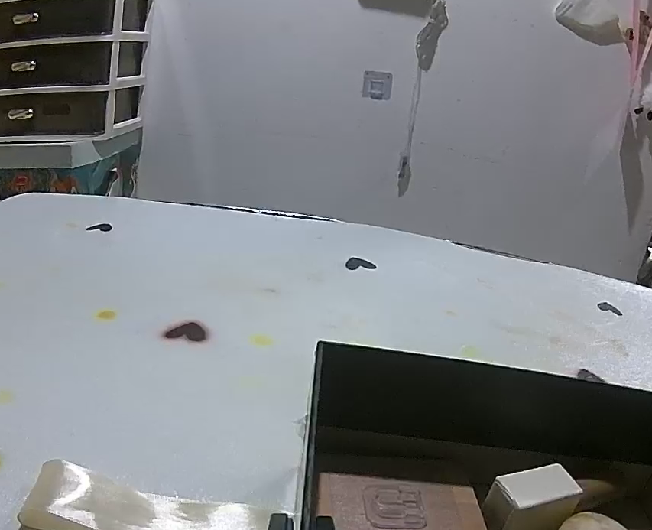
Query: Which is closer to where the photo was taken from, the cream ribbon at (121, 510) or the table at (76, 334)? Answer in a sentence.
Result: The cream ribbon is in front.
Query: What distance separates the black open box at (496, 375) from the camera, in meters? Tell me briefly.
Result: Roughly 0.239 m.
Query: how far past the small white box at (531, 490) is the spot at (358, 214), depth-wise
Measure in meters. Tell me briefly.
Result: by 0.977 m
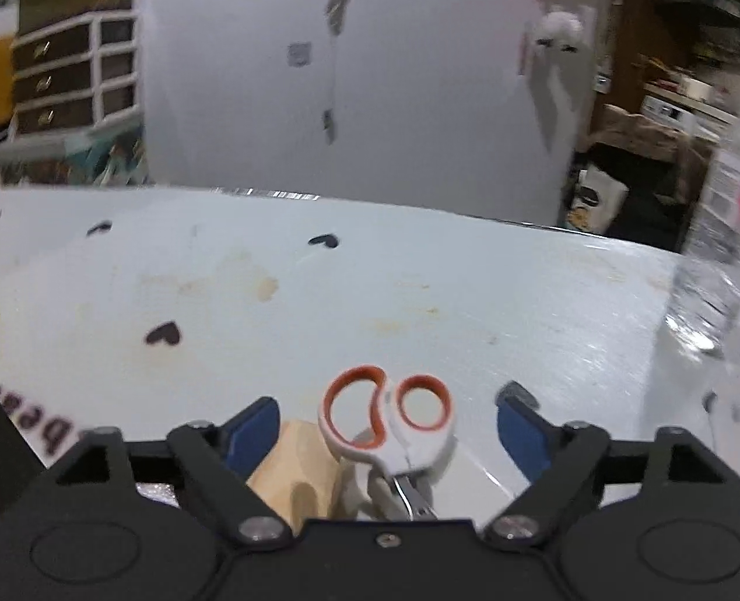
Query: Which is closer to where the photo was taken from, the wooden block at (295, 469) or the spot at (570, 129)? Answer in a sentence.
Result: The wooden block at (295, 469) is in front.
Query: What distance separates the spot at (523, 345) from the camera, in meters? Tell me briefly.
Result: Roughly 0.282 m.
Query: how far past the spot at (719, 154) is the spot at (44, 224), depth-wise
Measure in meters. Tell me briefly.
Result: by 0.187 m
